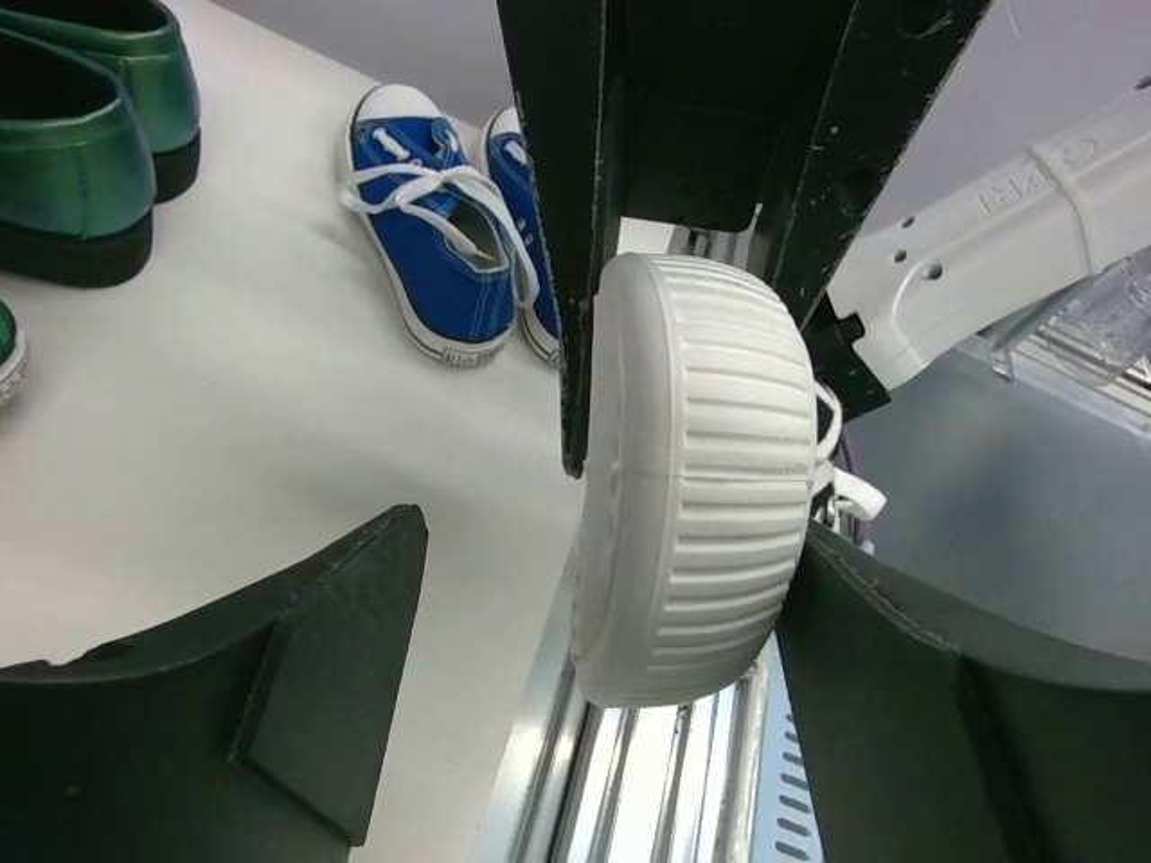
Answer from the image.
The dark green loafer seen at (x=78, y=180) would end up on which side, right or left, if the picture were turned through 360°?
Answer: Left
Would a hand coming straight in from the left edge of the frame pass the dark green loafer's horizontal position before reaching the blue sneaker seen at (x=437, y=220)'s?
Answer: Yes
